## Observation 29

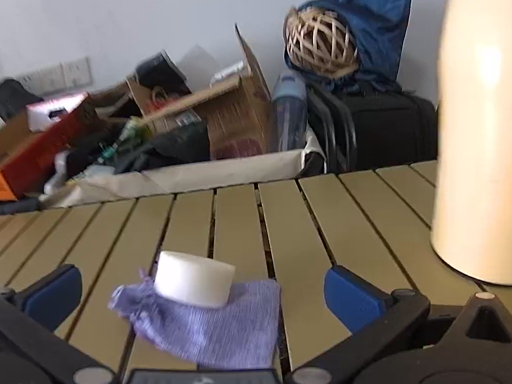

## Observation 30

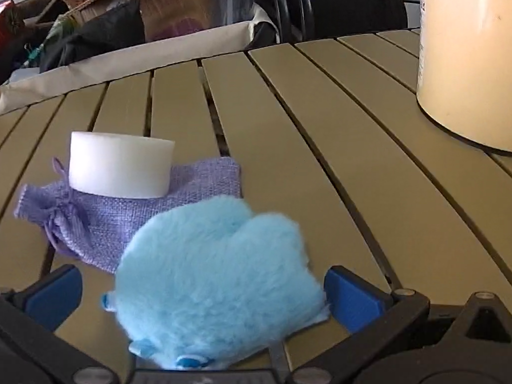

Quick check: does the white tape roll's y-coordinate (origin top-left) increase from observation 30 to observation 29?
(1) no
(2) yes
(2) yes
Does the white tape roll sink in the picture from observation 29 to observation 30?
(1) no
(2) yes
(1) no
